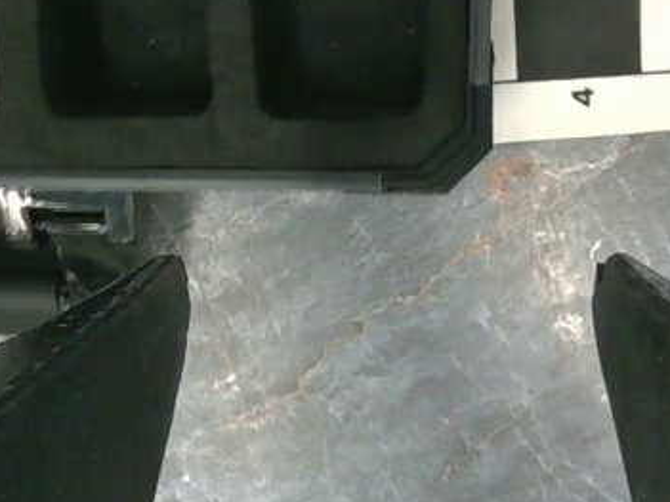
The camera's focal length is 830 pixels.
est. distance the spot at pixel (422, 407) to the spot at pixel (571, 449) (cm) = 5
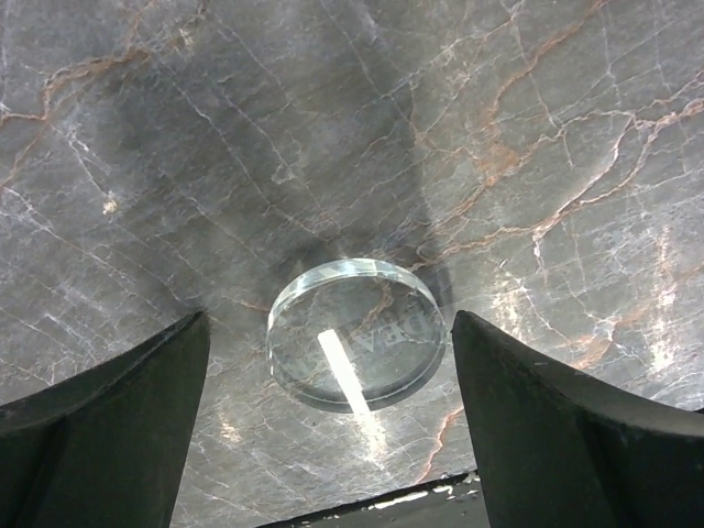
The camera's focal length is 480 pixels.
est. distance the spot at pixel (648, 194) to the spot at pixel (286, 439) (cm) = 15
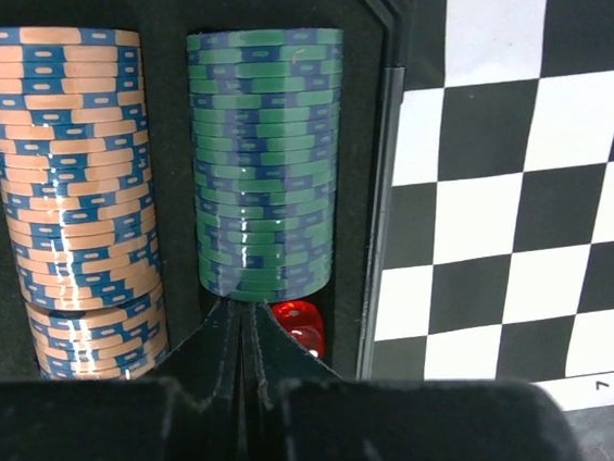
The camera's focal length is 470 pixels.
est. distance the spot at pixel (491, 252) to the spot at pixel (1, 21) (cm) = 20
